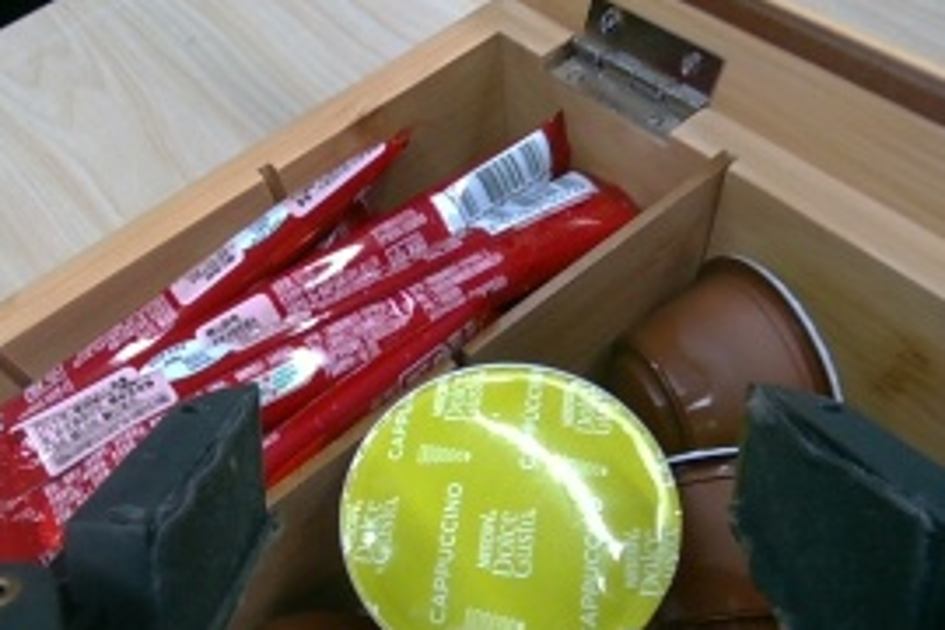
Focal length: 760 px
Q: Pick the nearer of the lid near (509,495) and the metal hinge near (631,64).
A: the lid
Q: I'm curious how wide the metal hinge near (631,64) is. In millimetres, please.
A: 20mm
